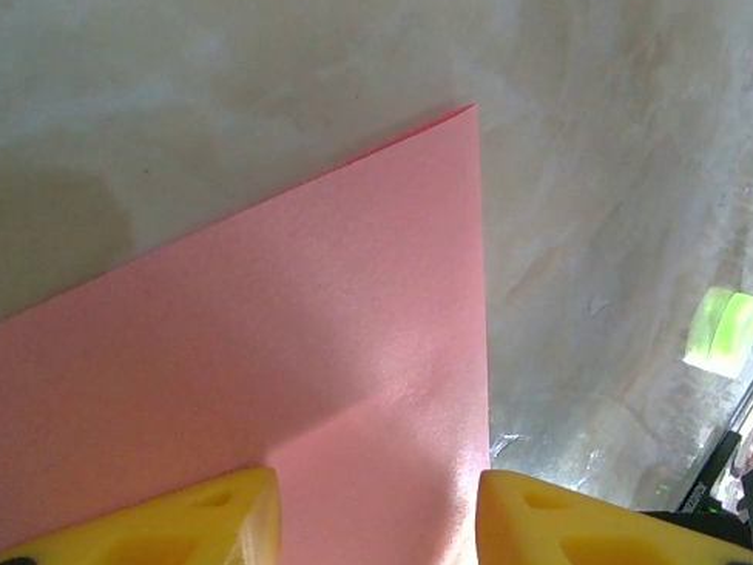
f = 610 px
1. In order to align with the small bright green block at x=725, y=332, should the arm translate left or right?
right
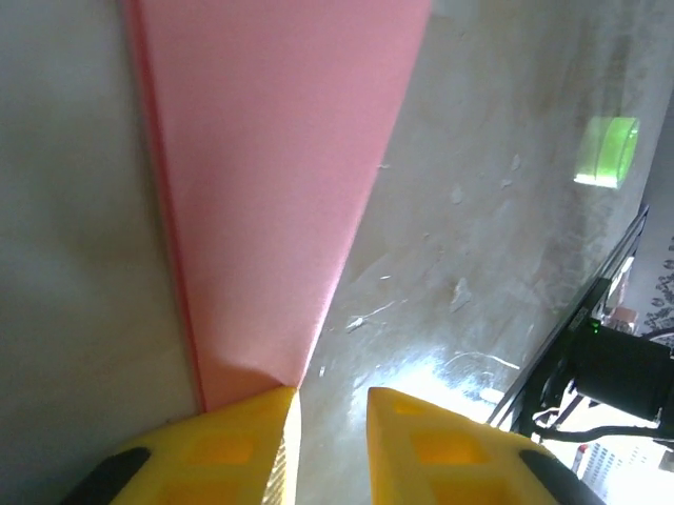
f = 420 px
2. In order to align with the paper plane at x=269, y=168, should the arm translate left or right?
left
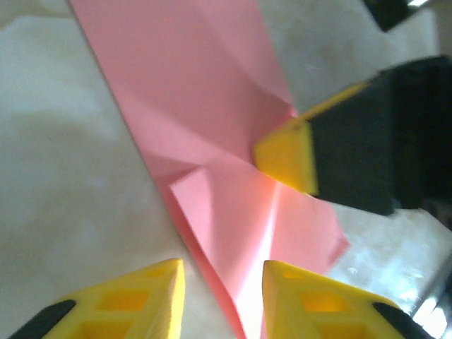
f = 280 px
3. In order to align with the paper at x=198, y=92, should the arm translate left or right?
left
